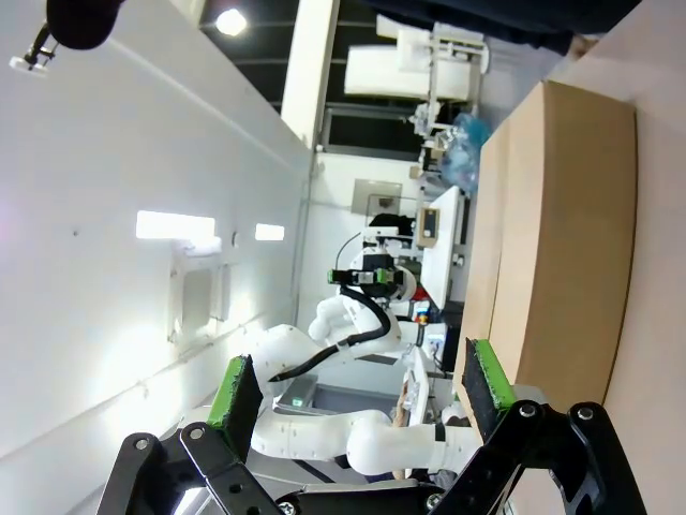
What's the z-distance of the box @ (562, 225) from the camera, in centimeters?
29.8 cm.
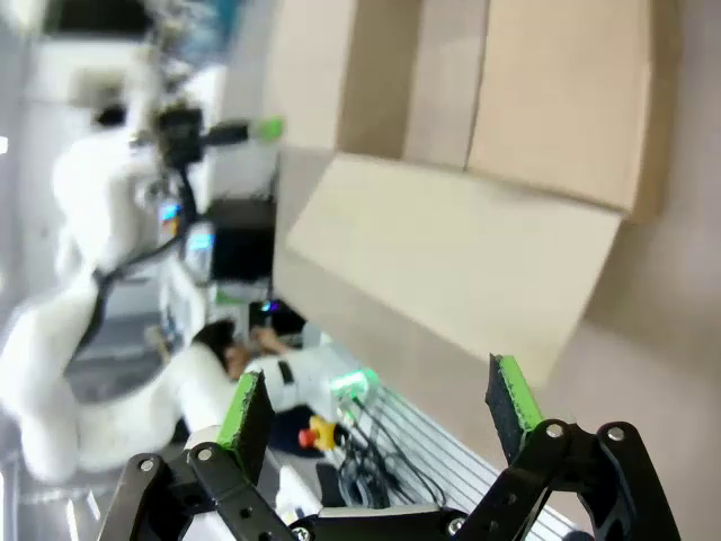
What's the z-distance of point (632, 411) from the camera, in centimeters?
30.0 cm.
